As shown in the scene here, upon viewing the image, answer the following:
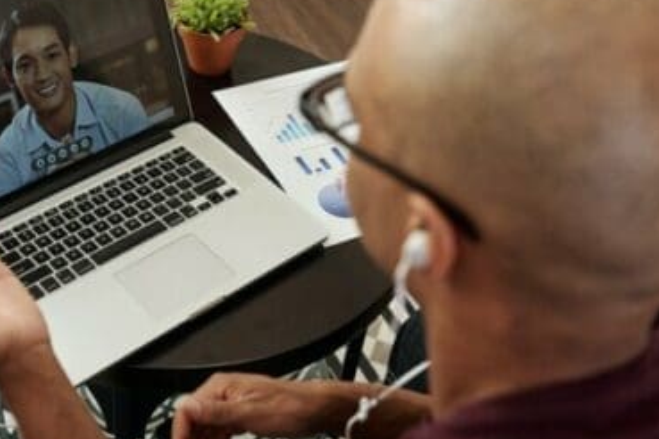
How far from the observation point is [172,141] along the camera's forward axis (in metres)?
1.27

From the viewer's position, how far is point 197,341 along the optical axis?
1.08 meters

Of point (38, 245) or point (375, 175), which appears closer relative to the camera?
point (375, 175)

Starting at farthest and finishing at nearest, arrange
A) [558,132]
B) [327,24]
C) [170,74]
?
[327,24], [170,74], [558,132]

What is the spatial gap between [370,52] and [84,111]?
0.62 m

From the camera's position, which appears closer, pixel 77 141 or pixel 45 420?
pixel 45 420

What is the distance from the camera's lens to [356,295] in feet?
3.74

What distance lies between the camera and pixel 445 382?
715mm

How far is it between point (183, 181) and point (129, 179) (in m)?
0.07

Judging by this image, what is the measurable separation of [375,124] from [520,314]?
0.50ft

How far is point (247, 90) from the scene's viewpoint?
1371mm

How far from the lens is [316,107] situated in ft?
2.50

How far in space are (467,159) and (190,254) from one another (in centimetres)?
62

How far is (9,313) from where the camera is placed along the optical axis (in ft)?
2.90

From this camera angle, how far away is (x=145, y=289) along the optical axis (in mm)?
1103

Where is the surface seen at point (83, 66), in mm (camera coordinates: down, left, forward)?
(-181, 291, 1148)

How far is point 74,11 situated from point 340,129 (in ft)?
1.81

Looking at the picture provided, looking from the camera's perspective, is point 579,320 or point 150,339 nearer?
point 579,320

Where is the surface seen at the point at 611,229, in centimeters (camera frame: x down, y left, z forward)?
(1, -16, 58)

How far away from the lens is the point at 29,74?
111 cm

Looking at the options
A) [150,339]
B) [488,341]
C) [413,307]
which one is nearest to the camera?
[488,341]

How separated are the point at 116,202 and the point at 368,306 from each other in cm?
33

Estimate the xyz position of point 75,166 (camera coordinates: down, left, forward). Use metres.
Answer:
(-0.07, 0.31, 1.19)
